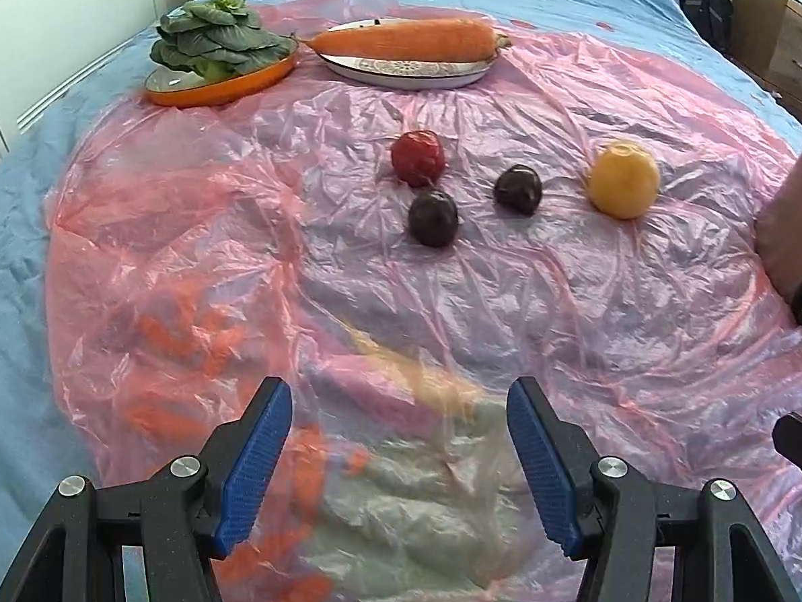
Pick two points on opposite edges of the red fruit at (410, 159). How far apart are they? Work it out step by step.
Actual span ≈ 3.3 cm
Edges: (391, 159), (445, 159)
Span in the image = 445 - 391 = 54 px
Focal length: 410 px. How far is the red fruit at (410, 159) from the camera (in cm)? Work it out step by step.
Distance = focal length × actual span / span in the image = 410 × 3.3 / 54 = 25.1 cm
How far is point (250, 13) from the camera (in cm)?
34.9
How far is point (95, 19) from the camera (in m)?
0.699
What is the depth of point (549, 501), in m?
0.075
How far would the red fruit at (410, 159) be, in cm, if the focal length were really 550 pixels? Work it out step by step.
Distance = focal length × actual span / span in the image = 550 × 3.3 / 54 = 33.6 cm
